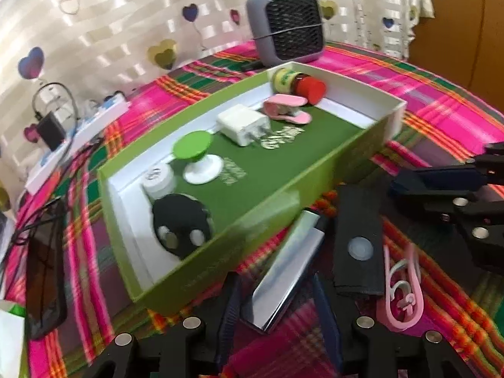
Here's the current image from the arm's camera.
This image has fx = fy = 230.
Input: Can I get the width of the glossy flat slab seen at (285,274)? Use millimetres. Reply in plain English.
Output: 20 mm or so.
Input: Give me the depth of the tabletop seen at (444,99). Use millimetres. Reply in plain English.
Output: I'd estimate 224 mm.
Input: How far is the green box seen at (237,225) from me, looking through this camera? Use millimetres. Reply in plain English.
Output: I'd say 111 mm.
